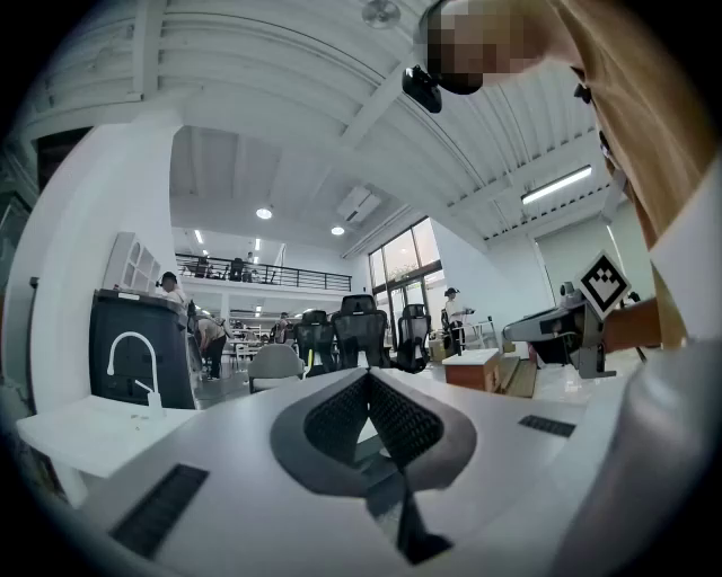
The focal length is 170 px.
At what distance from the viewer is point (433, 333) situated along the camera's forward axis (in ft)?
13.06

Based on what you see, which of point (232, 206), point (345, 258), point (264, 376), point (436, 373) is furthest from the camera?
point (345, 258)

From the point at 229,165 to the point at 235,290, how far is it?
388.2 centimetres

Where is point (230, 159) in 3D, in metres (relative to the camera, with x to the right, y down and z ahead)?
(-3.864, -3.705, 3.470)

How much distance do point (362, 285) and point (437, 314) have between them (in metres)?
3.11

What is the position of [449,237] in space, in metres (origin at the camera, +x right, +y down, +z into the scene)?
(2.267, -1.331, 4.170)

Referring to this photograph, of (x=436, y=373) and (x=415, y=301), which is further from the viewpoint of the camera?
(x=415, y=301)

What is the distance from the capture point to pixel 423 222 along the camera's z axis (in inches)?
199.77

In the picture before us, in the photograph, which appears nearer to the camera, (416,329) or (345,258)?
(416,329)

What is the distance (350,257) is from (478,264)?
16.611ft

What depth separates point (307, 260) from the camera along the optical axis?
6.51m

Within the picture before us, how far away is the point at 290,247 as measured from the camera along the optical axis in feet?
20.35

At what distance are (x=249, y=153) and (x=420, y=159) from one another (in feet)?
15.88

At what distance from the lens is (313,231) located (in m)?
6.54

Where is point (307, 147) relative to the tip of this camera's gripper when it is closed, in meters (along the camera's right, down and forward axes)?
(-0.488, -1.240, 1.051)

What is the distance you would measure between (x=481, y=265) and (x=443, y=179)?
2.54m

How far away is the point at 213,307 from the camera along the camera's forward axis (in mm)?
4395

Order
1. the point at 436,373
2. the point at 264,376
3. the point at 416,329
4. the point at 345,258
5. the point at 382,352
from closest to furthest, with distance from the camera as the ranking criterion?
the point at 264,376
the point at 382,352
the point at 416,329
the point at 436,373
the point at 345,258

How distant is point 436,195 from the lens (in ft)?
6.92

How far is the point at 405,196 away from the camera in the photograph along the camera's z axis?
6.082 ft

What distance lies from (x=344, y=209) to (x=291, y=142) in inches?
174.19

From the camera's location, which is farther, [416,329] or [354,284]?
[354,284]

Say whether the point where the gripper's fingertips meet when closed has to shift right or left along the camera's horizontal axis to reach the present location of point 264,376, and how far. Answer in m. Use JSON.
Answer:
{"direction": "left", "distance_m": 0.774}

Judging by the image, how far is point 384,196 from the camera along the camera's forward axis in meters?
5.17

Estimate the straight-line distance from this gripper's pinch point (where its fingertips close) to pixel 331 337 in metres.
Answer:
2.06

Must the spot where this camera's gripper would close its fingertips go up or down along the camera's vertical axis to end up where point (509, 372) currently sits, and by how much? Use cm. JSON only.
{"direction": "down", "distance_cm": 125.1}

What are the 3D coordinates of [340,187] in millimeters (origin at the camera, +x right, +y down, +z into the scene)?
(-773, -3189, 4972)
